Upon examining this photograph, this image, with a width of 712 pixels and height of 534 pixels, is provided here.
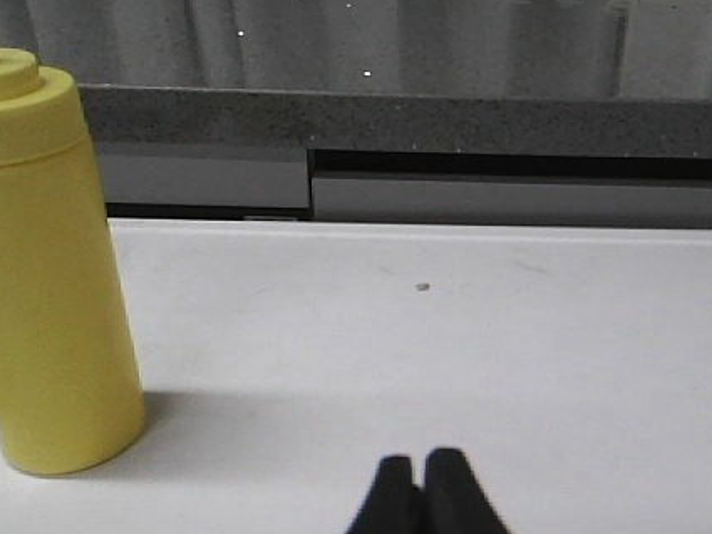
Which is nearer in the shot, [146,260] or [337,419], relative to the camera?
[337,419]

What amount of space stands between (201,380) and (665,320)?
0.261 m

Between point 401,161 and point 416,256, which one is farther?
point 401,161

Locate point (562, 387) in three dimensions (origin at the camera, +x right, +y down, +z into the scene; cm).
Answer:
(10.4, 6.1, 41.0)

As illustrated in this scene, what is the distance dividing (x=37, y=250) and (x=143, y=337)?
153 millimetres

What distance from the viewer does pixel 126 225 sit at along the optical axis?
1.949 ft

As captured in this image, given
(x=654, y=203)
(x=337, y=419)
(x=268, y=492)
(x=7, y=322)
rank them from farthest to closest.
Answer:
(x=654, y=203) → (x=337, y=419) → (x=268, y=492) → (x=7, y=322)

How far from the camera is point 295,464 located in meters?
0.365

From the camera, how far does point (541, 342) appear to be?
17.61 inches

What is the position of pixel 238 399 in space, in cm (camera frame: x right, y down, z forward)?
(-5.7, 6.5, 41.1)

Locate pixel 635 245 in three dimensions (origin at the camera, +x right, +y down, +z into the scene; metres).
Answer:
(0.190, -0.015, 0.550)

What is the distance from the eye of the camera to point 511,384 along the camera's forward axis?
0.414m

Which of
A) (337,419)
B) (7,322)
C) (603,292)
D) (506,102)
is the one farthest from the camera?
(506,102)

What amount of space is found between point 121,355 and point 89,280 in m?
0.044

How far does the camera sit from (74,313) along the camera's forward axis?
1.105ft

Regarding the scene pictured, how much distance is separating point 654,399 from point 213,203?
1.134 feet

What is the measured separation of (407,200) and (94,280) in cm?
29.5

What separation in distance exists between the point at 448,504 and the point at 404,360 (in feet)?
1.127

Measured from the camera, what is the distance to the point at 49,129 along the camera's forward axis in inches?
12.09

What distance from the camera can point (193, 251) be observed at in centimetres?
55.5

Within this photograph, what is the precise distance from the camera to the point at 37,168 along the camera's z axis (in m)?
0.307

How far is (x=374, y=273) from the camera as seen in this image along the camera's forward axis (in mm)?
524

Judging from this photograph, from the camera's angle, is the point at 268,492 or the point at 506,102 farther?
the point at 506,102
